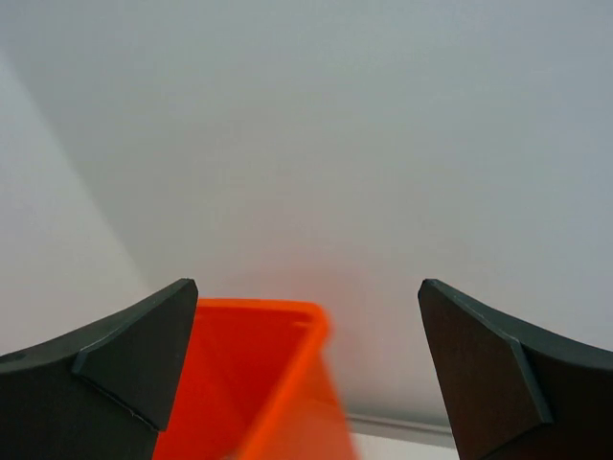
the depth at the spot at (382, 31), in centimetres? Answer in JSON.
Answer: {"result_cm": 41.3}
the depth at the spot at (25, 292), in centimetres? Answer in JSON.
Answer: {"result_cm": 65.9}
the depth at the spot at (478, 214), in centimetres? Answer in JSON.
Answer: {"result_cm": 47.5}
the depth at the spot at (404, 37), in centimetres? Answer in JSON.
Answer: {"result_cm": 40.8}
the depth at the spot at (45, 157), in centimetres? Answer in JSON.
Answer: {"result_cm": 70.6}
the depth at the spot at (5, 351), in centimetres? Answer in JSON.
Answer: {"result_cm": 62.7}
